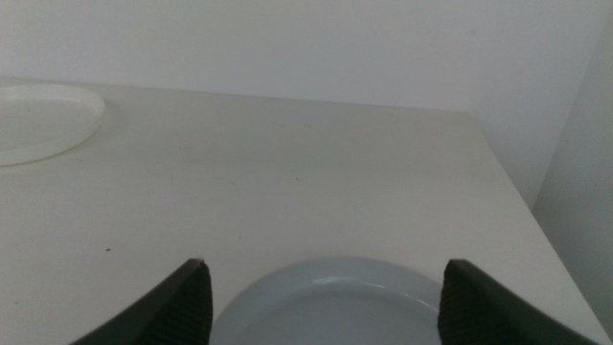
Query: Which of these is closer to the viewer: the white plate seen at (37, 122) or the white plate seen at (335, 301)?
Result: The white plate seen at (335, 301)
